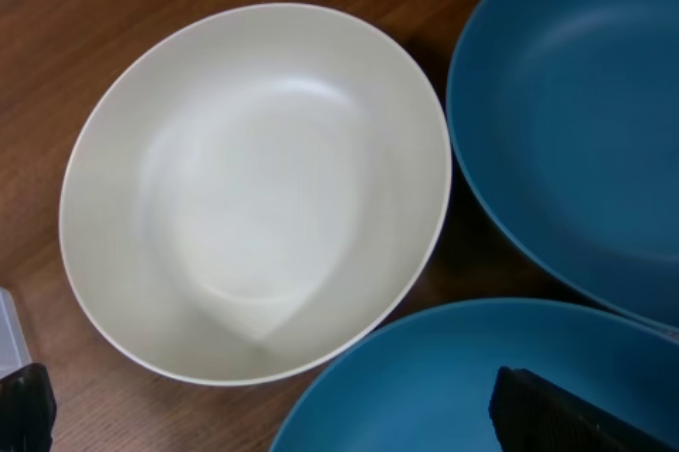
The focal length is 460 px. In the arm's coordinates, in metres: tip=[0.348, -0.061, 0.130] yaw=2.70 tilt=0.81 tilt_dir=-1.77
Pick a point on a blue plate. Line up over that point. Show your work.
Blue plate: at (391, 417)
Spot straight below the gripper: (346, 388)
Gap right in the image ≈ 0.016 m
Gap up in the image ≈ -0.012 m
Image right, in the arm's axes = (cos(yaw), sin(yaw)) = (cos(2.70), sin(2.70)) = (-0.904, 0.427)
Image up, in the arm's axes = (-sin(yaw), cos(yaw)) = (-0.427, -0.904)
Move = gap right × image right + gap up × image up = 0.016 × (-0.904, 0.427) + (-0.012) × (-0.427, -0.904) = (-0.009, 0.018) m
Goal = tip + move = (0.348, -0.061) + (-0.009, 0.018) = (0.339, -0.043) m
Distance to move = √((-0.009)² + 0.018²) = 0.02012 m
Lined up to begin with (within 0.02 m)? 0.02012 ≥ 0.02, so no
